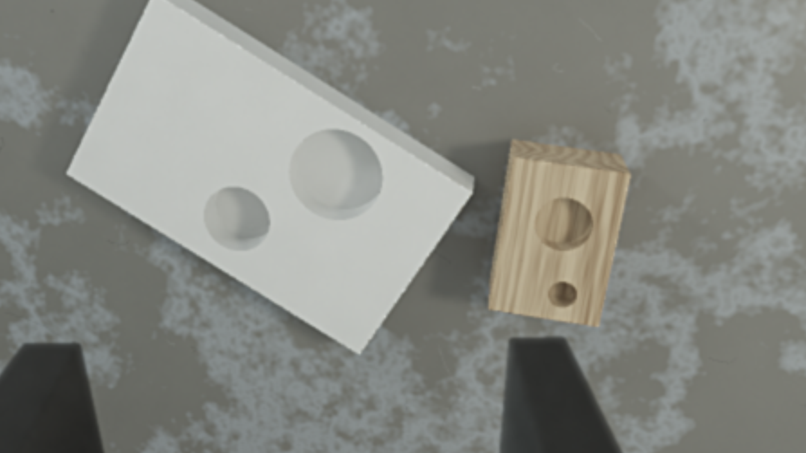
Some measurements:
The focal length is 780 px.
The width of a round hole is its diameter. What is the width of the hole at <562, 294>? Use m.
0.015
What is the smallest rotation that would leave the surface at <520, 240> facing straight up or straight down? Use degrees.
0
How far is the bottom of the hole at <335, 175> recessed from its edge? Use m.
0.017
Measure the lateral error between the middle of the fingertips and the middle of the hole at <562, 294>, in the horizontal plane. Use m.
0.139
